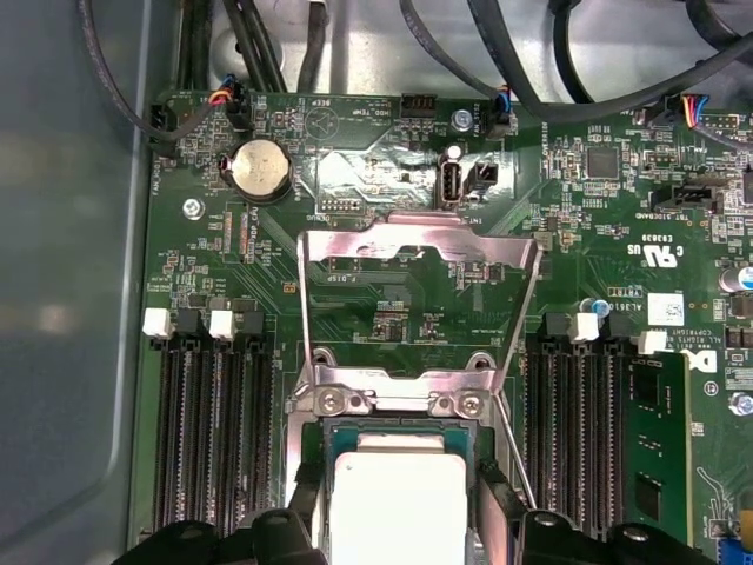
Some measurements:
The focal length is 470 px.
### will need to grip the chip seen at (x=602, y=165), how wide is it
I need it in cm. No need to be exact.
1 centimeter.

